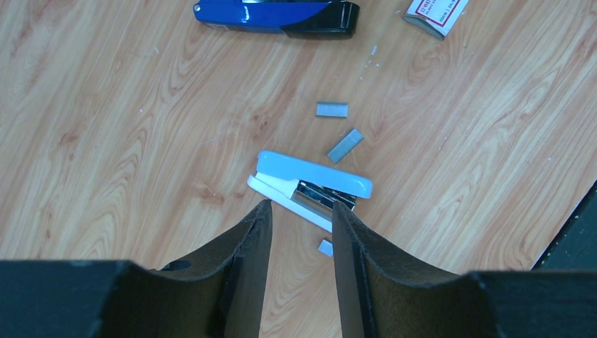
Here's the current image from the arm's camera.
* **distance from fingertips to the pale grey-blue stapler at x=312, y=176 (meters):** 0.11
